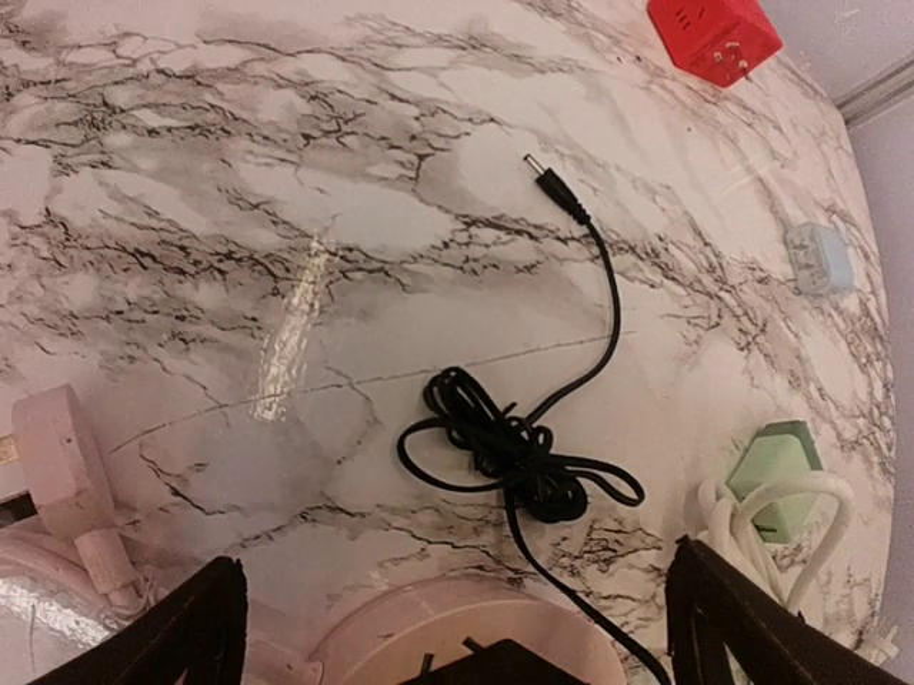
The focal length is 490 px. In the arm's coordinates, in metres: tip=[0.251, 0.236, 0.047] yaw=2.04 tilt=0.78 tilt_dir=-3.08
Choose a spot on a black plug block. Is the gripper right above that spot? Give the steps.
Black plug block: at (500, 665)
Going straight down, the gripper lands at: (392, 551)
Offset right in the image ≈ 0.018 m
Offset up in the image ≈ -0.026 m
Image right, in the arm's axes = (cos(yaw), sin(yaw)) = (cos(2.04), sin(2.04)) = (-0.452, 0.892)
Image up, in the arm's axes = (-sin(yaw), cos(yaw)) = (-0.892, -0.452)
Move = offset right × image right + offset up × image up = 0.018 × (-0.452, 0.892) + (-0.026) × (-0.892, -0.452) = (0.015, 0.028) m
Goal = tip + move = (0.251, 0.236) + (0.015, 0.028) = (0.266, 0.264) m
Length of the move = √(0.015² + 0.028²) = 0.032 m
Lined up (within 0.02 m)? 0.032 ≥ 0.02, so no
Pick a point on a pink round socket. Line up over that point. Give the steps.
Pink round socket: at (359, 634)
Going straight down, the gripper lands at: (392, 551)
Offset right in the image ≈ -0.014 m
Offset up in the image ≈ -0.020 m
Image right, in the arm's axes = (cos(yaw), sin(yaw)) = (cos(2.04), sin(2.04)) = (-0.452, 0.892)
Image up, in the arm's axes = (-sin(yaw), cos(yaw)) = (-0.892, -0.452)
Move = offset right × image right + offset up × image up = -0.014 × (-0.452, 0.892) + (-0.020) × (-0.892, -0.452) = (0.024, -0.003) m
Goal = tip + move = (0.251, 0.236) + (0.024, -0.003) = (0.275, 0.233) m
Length of the move = √(0.024² + (-0.003)²) = 0.024 m
Lined up already (within 0.02 m)? 0.024 ≥ 0.02, so no
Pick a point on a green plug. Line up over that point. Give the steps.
Green plug: at (779, 460)
Going straight down, the gripper lands at: (392, 551)
Offset right in the image ≈ 0.162 m
Offset up in the image ≈ 0.018 m
Image right, in the arm's axes = (cos(yaw), sin(yaw)) = (cos(2.04), sin(2.04)) = (-0.452, 0.892)
Image up, in the arm's axes = (-sin(yaw), cos(yaw)) = (-0.892, -0.452)
Move = offset right × image right + offset up × image up = 0.162 × (-0.452, 0.892) + 0.018 × (-0.892, -0.452) = (-0.089, 0.136) m
Goal = tip + move = (0.251, 0.236) + (-0.089, 0.136) = (0.162, 0.372) m
Length of the move = √((-0.089)² + 0.136²) = 0.163 m
Lined up already (within 0.02 m)? 0.163 ≥ 0.02, so no
